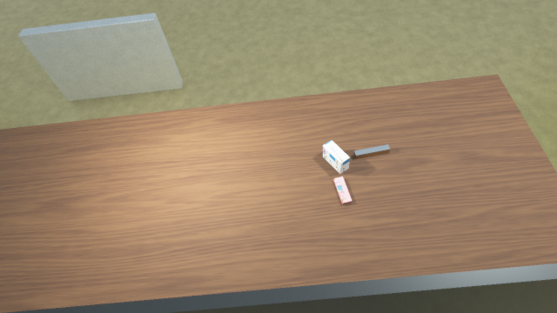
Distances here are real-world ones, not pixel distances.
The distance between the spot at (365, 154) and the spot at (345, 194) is 6.0 inches.
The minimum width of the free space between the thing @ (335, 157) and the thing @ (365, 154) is 1.5 inches.
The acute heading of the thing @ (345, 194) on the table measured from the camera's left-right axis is 78°.
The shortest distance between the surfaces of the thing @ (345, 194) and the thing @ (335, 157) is 0.6 inches.
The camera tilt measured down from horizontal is 53°.
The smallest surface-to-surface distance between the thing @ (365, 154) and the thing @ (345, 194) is 3.1 inches.
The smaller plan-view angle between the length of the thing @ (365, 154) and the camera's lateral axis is 9°.
